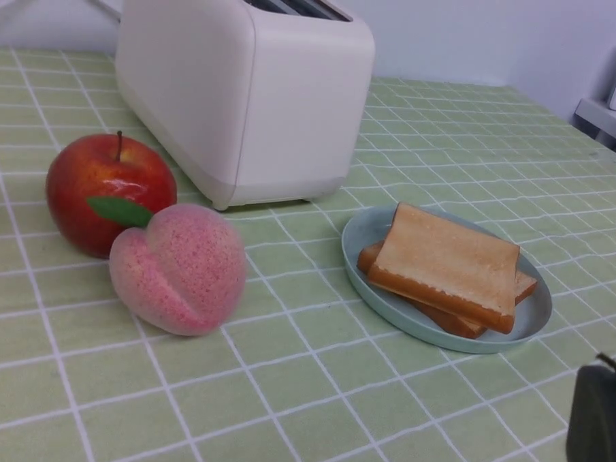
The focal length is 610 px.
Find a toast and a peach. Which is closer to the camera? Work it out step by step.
Toast: at (444, 264), depth ~ 48.7 cm
Peach: at (177, 259), depth ~ 35.0 cm
Compare the depths: 35.0 < 48.7
Closer: peach
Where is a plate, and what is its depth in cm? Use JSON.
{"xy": [365, 230], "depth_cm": 54.5}
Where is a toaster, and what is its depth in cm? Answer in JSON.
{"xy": [244, 72], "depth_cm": 43.4}
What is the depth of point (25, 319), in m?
0.358
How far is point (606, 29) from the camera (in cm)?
116.2
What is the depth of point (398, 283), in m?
0.458
